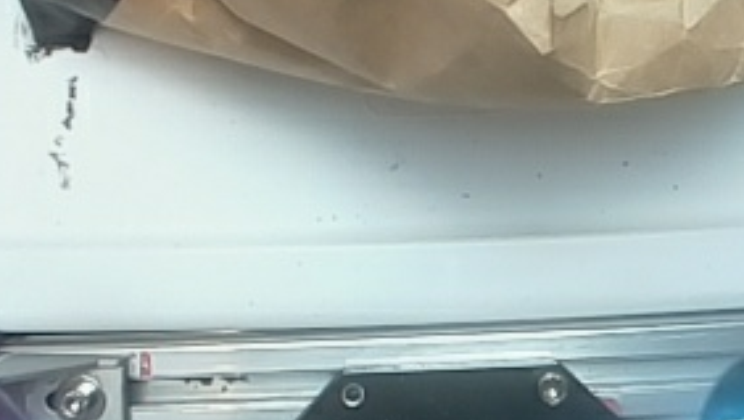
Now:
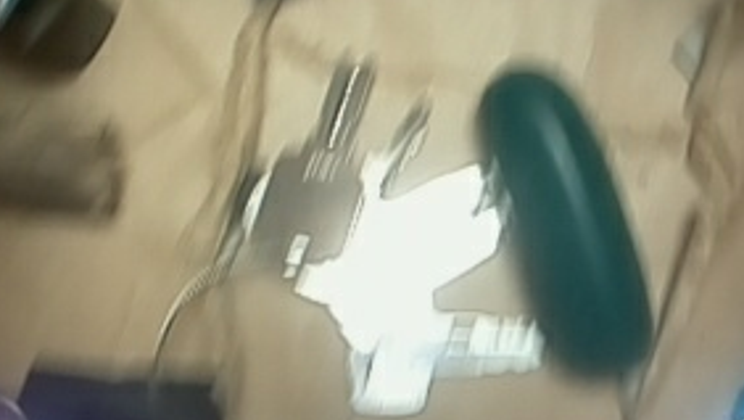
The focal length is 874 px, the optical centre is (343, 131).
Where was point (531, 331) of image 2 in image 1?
out of view
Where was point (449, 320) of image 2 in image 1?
out of view
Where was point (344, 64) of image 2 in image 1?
out of view
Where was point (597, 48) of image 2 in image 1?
out of view
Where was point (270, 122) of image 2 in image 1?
out of view
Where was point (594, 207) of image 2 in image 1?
out of view
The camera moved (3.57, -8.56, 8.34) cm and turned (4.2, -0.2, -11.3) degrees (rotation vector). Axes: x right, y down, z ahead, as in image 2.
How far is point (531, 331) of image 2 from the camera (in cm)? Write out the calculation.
Same point in image 1: out of view, so can't triangulate
Depth ≈ 20.2 cm
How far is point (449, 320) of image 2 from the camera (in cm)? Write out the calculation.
Same point in image 1: out of view, so can't triangulate
Depth ≈ 20.2 cm
